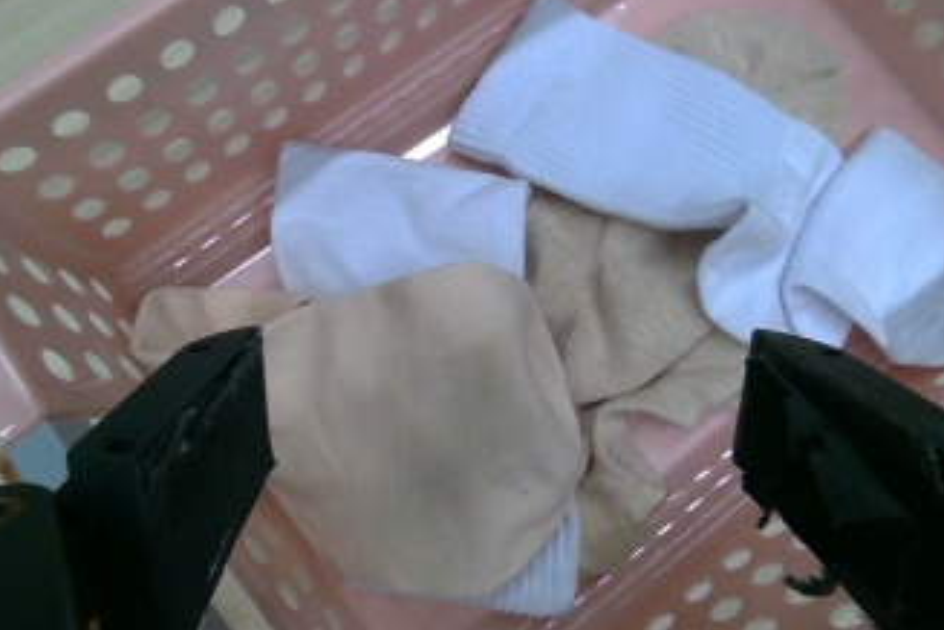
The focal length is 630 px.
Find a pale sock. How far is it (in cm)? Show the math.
Location: (382, 218)
Opposite edges: (275, 216), (525, 245)
Span in the image = √((525 - 275)² + (245 - 216)²) = 252 px
True span ≈ 8.0 cm
Depth = focal length · true span / span in the image = 630 · 8.0 / 252 = 20.0 cm
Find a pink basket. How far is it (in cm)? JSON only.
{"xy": [85, 195], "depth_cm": 17.0}
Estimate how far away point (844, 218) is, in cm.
21.0
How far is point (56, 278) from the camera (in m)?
0.17
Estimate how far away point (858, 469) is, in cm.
7.4
